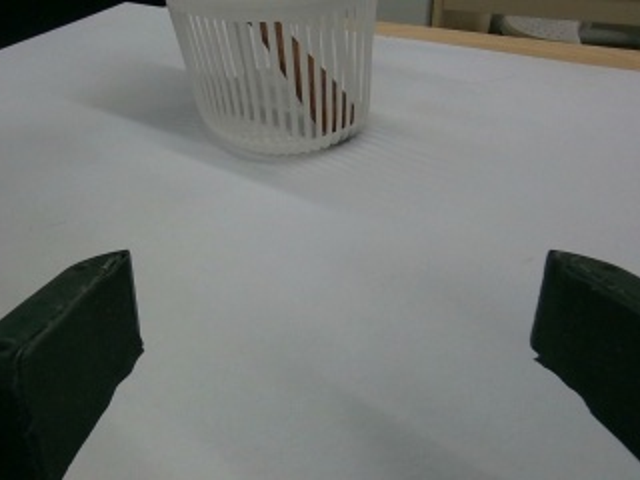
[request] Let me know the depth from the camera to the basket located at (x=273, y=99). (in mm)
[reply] 249mm
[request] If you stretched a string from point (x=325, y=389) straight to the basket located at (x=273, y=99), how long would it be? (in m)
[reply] 0.165m
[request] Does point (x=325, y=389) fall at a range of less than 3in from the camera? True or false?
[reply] False
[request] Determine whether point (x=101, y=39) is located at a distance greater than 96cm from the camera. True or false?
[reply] False
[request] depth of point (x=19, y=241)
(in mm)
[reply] 230mm
